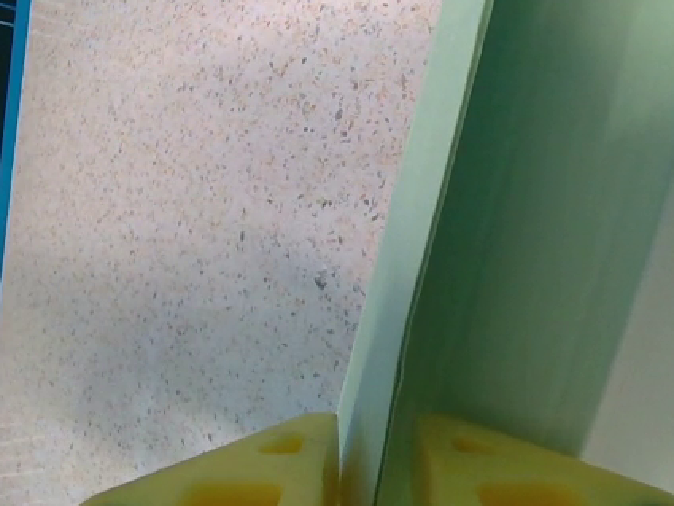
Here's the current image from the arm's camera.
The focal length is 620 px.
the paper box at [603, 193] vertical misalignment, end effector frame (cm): up by 3.8
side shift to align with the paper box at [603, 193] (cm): right by 3.0
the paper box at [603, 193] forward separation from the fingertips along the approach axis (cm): 0.7
